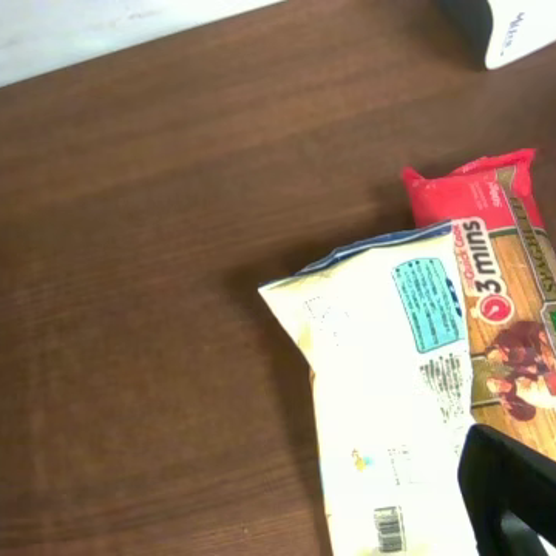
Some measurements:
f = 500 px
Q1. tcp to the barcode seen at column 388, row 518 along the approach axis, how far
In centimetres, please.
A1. 13.9 cm.

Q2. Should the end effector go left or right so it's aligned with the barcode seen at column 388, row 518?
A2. Right.

